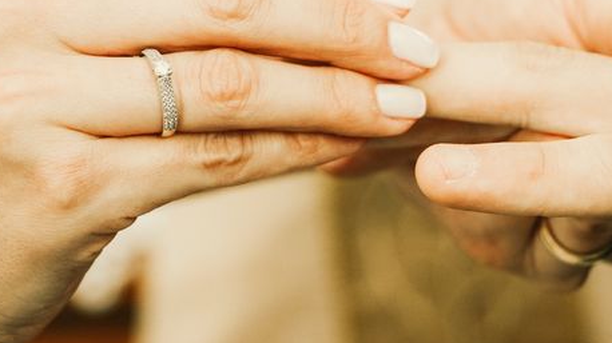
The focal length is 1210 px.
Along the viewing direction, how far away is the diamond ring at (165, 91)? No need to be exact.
around 24 cm

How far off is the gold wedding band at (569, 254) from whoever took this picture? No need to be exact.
around 29 cm

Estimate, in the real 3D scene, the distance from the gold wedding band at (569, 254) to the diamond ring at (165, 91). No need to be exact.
around 11 cm

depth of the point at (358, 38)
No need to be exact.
around 26 cm

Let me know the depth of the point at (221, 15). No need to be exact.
around 25 cm

